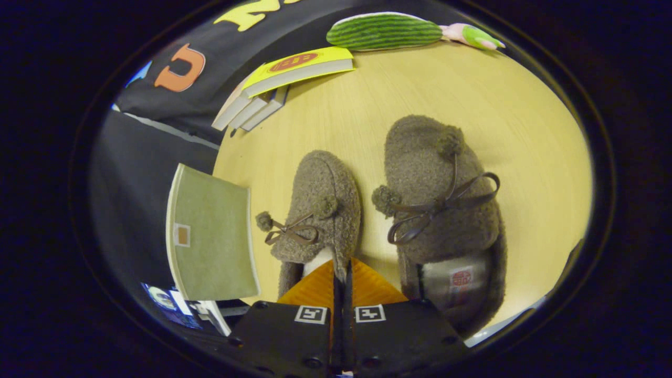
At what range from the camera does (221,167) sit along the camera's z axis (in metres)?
0.496

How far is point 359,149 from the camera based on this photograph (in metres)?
0.222

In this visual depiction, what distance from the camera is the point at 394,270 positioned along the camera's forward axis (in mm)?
159

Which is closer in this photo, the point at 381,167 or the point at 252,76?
the point at 381,167

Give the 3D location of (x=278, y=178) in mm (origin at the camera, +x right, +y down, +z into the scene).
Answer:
(-114, -27, 294)

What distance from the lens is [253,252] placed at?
284 millimetres

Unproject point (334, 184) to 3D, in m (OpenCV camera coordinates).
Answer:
(-0.006, -0.007, 0.154)

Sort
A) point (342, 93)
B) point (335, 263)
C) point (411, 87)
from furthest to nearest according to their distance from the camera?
point (342, 93) → point (411, 87) → point (335, 263)

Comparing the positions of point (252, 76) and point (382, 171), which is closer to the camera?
point (382, 171)

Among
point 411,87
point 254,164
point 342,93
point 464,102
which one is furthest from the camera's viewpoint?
point 254,164

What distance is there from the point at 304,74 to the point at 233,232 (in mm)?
415

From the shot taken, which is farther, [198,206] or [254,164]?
[254,164]

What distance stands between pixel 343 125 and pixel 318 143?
52 mm

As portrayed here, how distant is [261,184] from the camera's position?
0.320 meters

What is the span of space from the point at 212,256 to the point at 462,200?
1.119ft

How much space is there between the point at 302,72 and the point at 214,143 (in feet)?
2.921

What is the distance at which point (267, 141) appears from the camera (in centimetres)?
35.8

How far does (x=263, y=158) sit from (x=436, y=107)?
0.352m

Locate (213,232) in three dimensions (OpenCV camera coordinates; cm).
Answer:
(-22.2, 8.3, 22.5)

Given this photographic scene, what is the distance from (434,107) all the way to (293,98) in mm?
353

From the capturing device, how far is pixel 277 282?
0.238 meters

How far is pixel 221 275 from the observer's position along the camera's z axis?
20.1 cm

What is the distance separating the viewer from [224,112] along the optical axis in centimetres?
32.4
